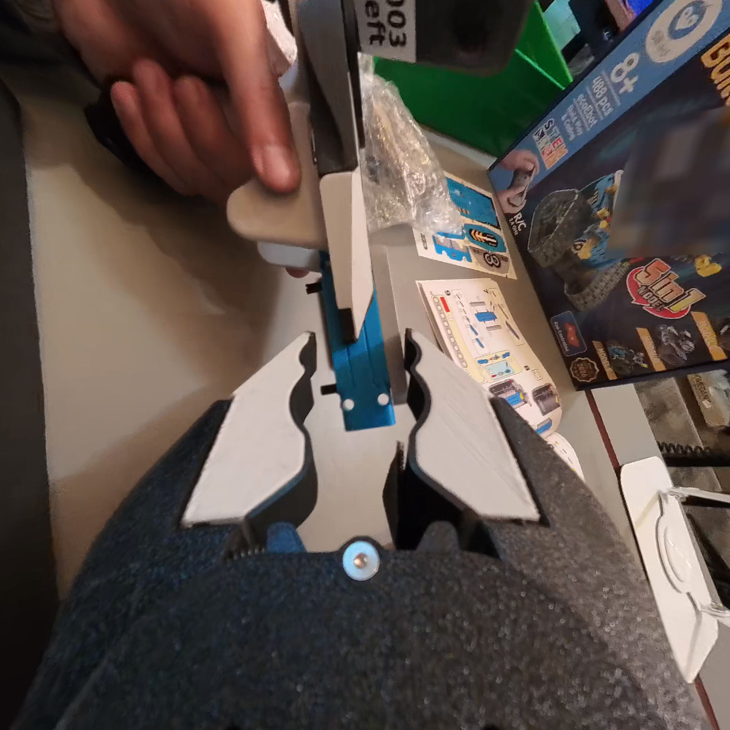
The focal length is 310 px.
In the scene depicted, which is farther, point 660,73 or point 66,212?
point 660,73

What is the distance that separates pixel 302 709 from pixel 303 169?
151 mm

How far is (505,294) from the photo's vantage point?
0.364m

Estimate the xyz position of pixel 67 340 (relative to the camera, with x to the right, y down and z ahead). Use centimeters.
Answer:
(-13.5, -1.1, 14.0)

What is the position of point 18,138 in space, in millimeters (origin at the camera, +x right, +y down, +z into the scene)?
(-165, -108, 146)

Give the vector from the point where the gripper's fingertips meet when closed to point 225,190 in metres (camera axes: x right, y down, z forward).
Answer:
(-0.073, -0.078, 0.011)

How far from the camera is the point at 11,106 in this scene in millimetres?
145

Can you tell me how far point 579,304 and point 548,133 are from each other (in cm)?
20.1

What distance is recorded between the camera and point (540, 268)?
1.290ft

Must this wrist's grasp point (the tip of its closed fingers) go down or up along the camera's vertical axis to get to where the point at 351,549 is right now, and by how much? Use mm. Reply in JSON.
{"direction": "down", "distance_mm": 48}

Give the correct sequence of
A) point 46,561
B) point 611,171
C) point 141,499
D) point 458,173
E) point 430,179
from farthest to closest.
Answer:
point 458,173 → point 611,171 → point 430,179 → point 46,561 → point 141,499

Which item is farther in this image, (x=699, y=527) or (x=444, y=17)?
(x=699, y=527)

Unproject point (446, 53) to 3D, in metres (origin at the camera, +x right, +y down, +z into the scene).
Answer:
(0.042, -0.159, 0.156)

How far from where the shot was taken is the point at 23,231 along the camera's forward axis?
0.137 metres

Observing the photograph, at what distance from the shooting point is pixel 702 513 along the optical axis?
85.32 inches

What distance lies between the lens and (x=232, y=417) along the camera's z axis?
0.086 metres

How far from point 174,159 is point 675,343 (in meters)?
0.432

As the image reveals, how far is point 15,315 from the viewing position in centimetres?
12.5

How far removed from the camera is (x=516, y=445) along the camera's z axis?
0.254 ft

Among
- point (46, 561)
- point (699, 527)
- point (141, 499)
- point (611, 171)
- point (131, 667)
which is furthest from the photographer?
point (699, 527)

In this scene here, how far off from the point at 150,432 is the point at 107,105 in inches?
6.20

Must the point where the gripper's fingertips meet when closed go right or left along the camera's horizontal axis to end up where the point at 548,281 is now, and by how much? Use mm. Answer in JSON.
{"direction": "right", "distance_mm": 234}

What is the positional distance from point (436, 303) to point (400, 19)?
181 millimetres

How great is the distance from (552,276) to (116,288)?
0.432 meters

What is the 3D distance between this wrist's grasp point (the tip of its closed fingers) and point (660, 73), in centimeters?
37.9

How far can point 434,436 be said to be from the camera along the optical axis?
8.0 cm

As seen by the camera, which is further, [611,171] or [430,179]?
[611,171]
